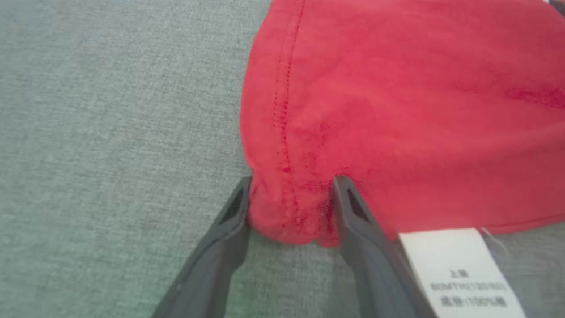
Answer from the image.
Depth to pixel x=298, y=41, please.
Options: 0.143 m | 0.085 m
0.143 m

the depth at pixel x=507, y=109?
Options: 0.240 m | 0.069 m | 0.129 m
0.129 m

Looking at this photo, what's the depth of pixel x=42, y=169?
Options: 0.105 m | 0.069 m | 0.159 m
0.105 m

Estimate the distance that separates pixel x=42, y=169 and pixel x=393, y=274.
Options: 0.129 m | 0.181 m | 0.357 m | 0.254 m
0.129 m

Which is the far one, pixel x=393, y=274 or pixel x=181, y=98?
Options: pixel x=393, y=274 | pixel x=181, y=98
pixel x=181, y=98

